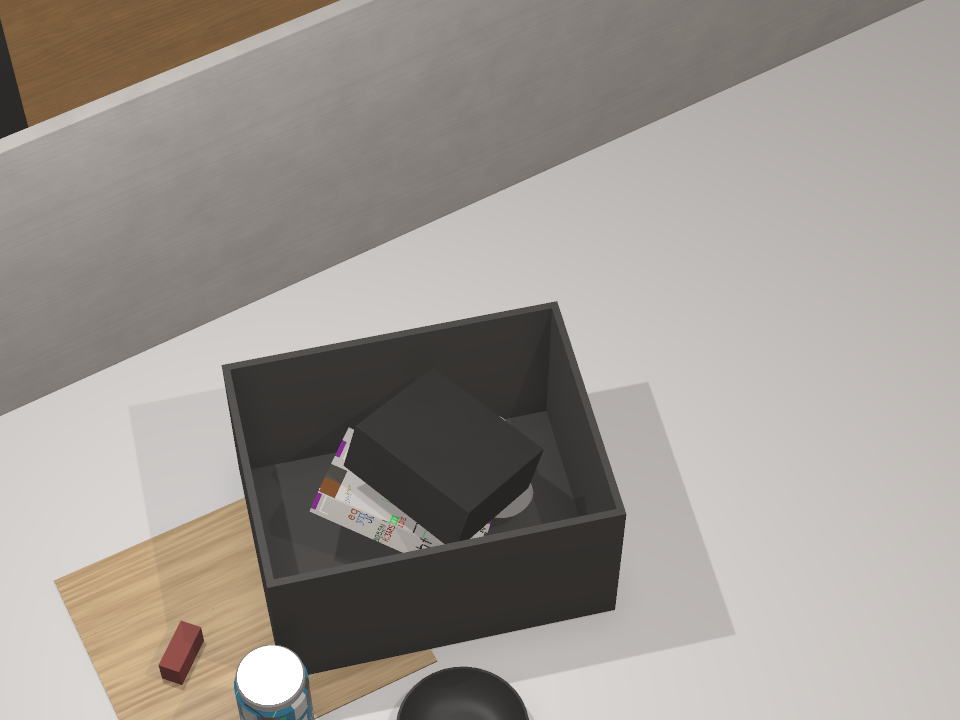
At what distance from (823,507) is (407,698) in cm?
57.4

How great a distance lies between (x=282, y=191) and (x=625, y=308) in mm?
471

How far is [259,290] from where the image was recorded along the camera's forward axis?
280.9 cm

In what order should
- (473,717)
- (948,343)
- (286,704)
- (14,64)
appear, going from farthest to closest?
(14,64), (948,343), (473,717), (286,704)

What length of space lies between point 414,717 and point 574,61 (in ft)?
3.056

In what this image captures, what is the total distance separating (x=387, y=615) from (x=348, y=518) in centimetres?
13.3

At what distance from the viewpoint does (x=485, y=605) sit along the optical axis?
2.392 meters

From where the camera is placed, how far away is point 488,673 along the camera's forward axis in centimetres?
239.7

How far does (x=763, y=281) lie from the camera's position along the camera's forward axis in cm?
276.4

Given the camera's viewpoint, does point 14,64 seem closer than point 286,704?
No

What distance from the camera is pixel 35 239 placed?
8.196ft

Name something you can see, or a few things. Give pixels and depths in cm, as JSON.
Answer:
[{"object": "block", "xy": [181, 652], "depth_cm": 240.6}, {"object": "box", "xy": [442, 457], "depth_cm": 235.5}]

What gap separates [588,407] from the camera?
7.805 ft

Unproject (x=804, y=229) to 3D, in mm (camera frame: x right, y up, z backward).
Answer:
(437, 176, -2815)

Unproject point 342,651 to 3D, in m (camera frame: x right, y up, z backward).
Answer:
(-0.158, -0.334, -2.400)

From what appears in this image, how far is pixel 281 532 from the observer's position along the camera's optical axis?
2534 mm

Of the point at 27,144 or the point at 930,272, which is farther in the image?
the point at 930,272

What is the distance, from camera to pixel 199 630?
242.2 centimetres
